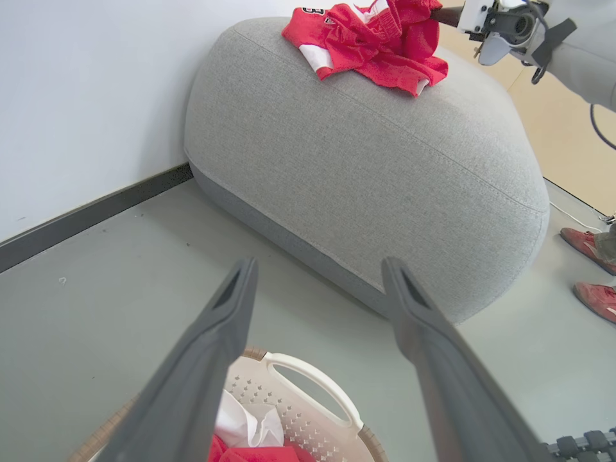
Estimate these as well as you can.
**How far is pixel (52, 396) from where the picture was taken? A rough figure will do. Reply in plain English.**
The camera sees pixel (52, 396) at a depth of 36 centimeters.

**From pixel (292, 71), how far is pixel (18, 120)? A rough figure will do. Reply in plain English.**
Pixel (292, 71) and pixel (18, 120) are 32 centimeters apart.

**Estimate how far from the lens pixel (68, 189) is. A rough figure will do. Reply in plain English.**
The distance from the camera to pixel (68, 189) is 46 centimeters.

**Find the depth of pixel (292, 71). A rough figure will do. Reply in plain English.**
Pixel (292, 71) lies at roughly 41 centimeters from the camera.

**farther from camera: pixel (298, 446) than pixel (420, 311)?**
Yes

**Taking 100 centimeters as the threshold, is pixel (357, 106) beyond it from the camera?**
No

